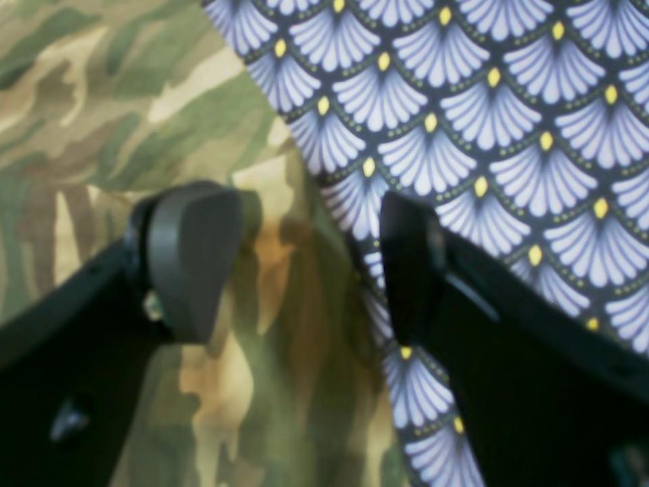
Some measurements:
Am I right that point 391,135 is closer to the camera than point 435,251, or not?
No.

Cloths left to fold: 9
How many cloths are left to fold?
There are 9 cloths left to fold.

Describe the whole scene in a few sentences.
Two patterned fabrics fill the view, a camouflage one in greens, browns and tan on the left and a dark one with pale fan shapes and yellow dots on the right. They meet along a slanting edge. Two dark, blurry gripper fingers reach in from the lower left and lower right.

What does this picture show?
It shows a gripper's two dark fingers over a camouflage fabric and a fabric with a repeating fan pattern.

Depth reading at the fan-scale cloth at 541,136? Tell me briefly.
Its depth is about 14.3 cm.

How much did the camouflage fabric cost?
Can't tell from the photo.

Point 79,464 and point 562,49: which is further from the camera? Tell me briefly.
The more distant is point 562,49.

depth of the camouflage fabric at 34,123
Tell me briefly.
Somewhere near 13.2 cm.

